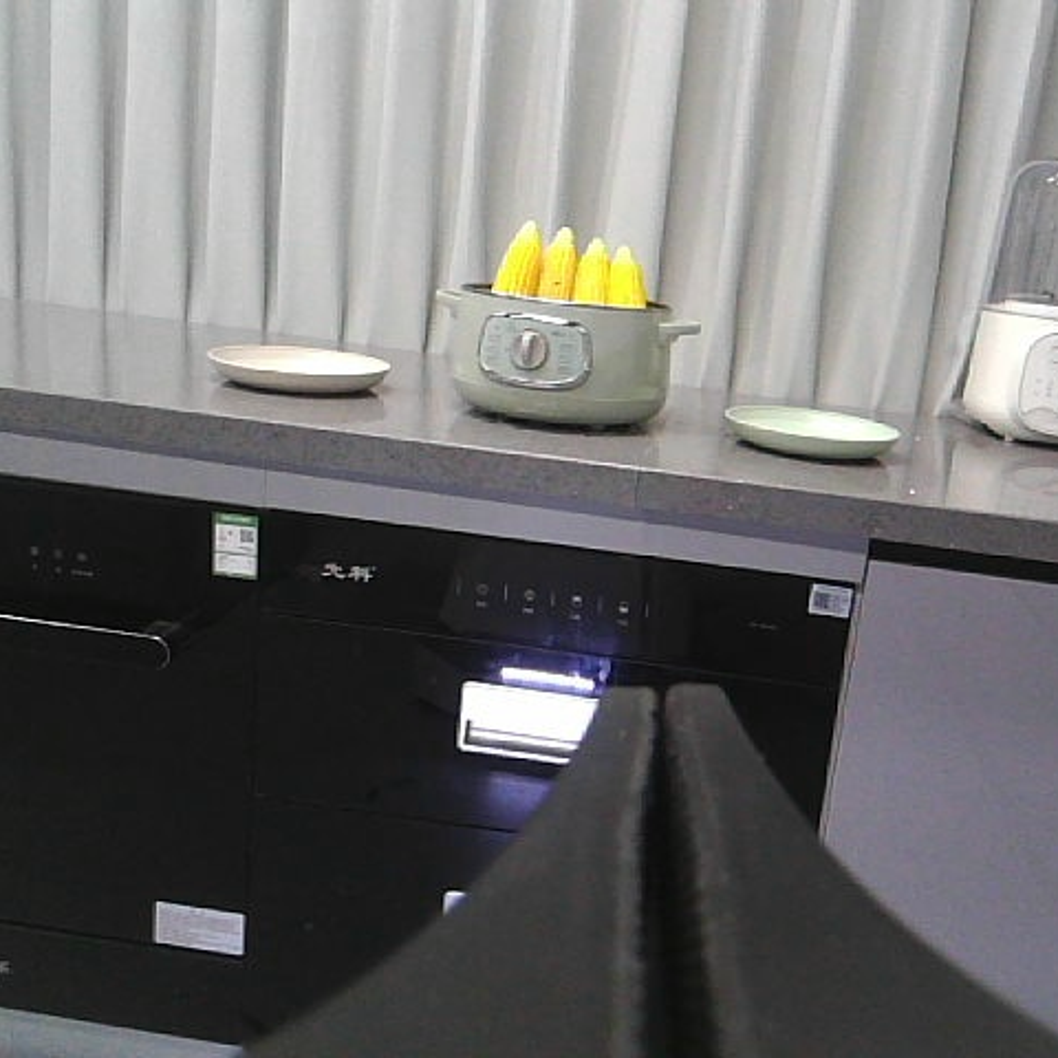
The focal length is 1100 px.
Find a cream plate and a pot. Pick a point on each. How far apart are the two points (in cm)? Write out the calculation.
Cream plate: pixel (776, 435), depth ≈ 115.8 cm
Pot: pixel (530, 358), depth ≈ 111.8 cm
Difference across the image ≈ 26.6 cm
Depth difference = 115.8 − 111.8 = 4.0 cm
Distance = √(difference across the image² + depth difference²) = √(26.6² + 4.0²) = 26.9 cm
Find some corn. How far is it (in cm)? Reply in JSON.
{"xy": [521, 265], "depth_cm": 126.0}
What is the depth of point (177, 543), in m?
1.099
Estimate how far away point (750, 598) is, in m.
1.070
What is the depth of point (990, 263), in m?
1.573
